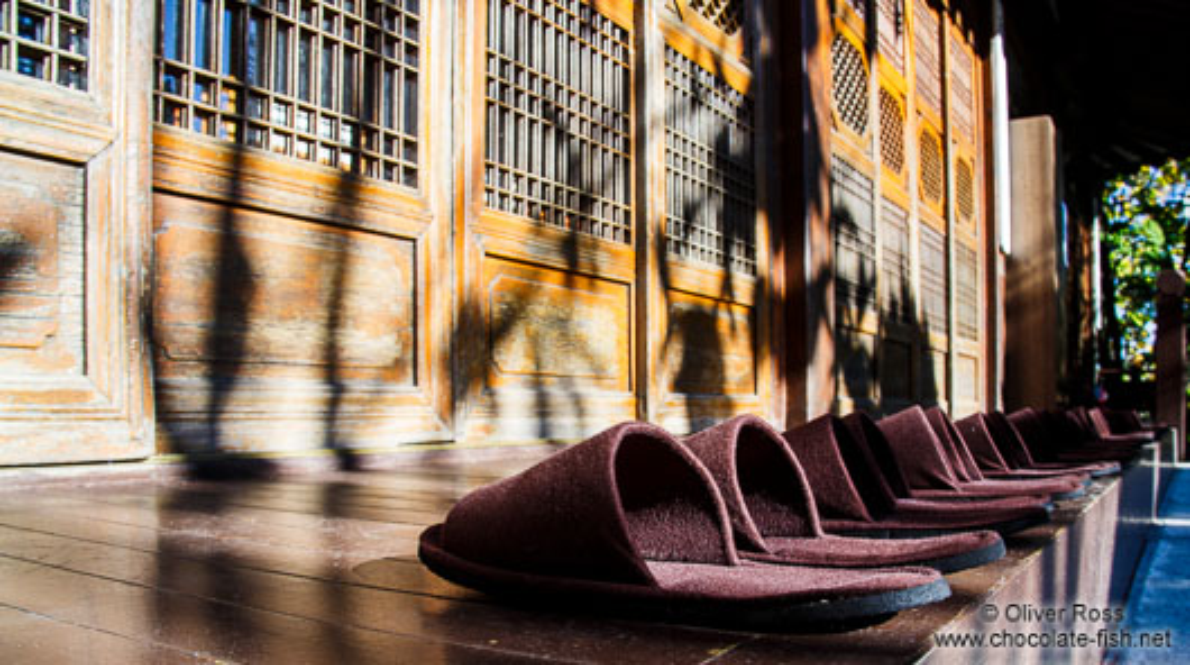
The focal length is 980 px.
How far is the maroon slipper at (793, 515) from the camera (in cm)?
119.0
